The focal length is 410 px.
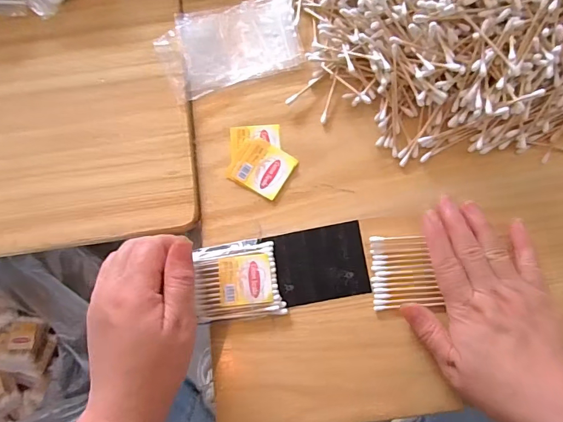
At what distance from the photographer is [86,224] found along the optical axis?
0.361 m

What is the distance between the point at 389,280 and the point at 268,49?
22.9 cm

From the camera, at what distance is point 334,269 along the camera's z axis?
0.336m

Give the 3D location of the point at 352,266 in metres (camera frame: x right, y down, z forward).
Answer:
(0.059, 0.046, 0.334)

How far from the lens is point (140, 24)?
390 mm

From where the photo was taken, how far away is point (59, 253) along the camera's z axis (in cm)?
75.7

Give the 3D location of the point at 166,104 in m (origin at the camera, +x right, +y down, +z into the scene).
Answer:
(-0.100, -0.094, 0.369)

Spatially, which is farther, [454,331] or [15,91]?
[15,91]

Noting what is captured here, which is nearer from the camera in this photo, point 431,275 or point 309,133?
point 431,275

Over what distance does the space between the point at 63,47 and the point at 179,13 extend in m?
0.112

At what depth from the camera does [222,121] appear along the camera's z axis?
1.207 feet

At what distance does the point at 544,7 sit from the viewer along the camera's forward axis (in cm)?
30.6

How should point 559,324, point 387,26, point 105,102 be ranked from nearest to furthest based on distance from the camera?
point 559,324 < point 387,26 < point 105,102

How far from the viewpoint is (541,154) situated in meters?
0.338

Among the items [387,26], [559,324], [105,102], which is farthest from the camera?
[105,102]

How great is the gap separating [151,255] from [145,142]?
124mm

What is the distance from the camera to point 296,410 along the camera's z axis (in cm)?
31.3

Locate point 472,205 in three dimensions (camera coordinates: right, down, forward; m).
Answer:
(0.157, -0.004, 0.324)

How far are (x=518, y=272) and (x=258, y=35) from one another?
300mm

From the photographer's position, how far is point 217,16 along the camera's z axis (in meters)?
0.382

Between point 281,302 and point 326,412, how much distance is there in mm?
90

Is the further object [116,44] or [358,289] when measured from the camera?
[116,44]

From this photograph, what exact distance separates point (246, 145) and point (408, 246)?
0.163 meters
